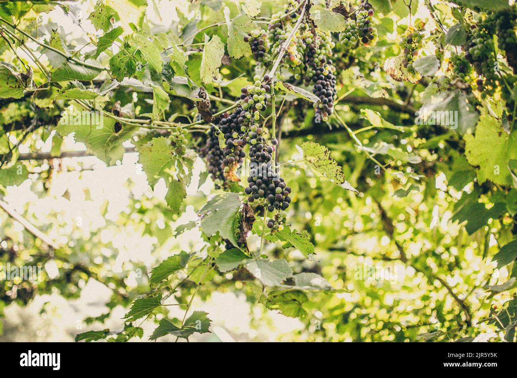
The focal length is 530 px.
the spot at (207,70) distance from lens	0.86 m
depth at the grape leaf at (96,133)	0.95 m
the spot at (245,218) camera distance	0.77 m
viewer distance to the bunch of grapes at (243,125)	0.76 m
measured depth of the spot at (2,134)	1.10 m
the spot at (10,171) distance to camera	1.06 m
